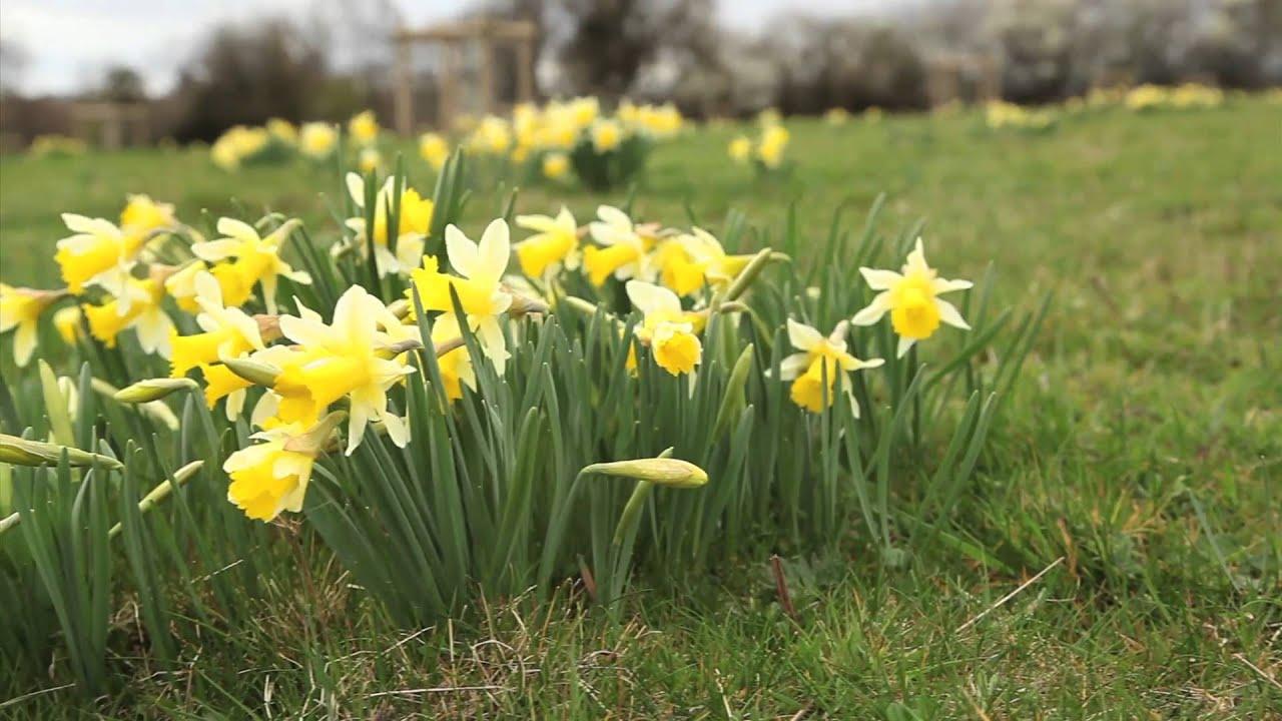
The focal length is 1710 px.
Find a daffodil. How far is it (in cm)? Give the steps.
Position in the image: (343, 366)
Edges: (335, 304), (360, 444)
Span in pixels = √((360 - 335)² + (444 - 304)²) = 142 px
True span ≈ 6.9 cm
Depth = focal length × true span / span in pixels = 1710 × 6.9 / 142 = 83.1 cm
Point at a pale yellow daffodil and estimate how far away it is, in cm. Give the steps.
Position in the image: (251, 258)
Edges: (192, 244), (309, 282)
Span in pixels = √((309 - 192)² + (282 - 244)²) = 123 px
True span ≈ 6.8 cm
Depth = focal length × true span / span in pixels = 1710 × 6.8 / 123 = 94.5 cm
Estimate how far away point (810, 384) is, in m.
0.945
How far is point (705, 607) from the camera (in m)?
0.913
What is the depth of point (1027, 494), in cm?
98.8
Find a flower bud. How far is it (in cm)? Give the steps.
Position in the image: (654, 471)
Edges: (586, 466), (706, 476)
Span in pixels = √((706 - 586)² + (476 - 466)²) = 120 px
True span ≈ 6.1 cm
Depth = focal length × true span / span in pixels = 1710 × 6.1 / 120 = 86.9 cm
